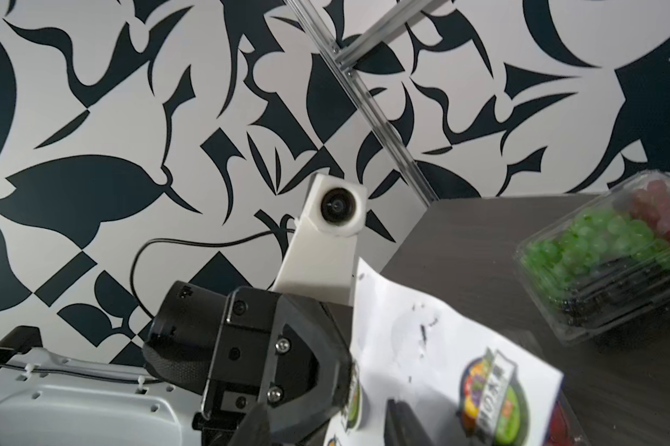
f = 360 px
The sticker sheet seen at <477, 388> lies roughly 3.7 cm from the fingertips.
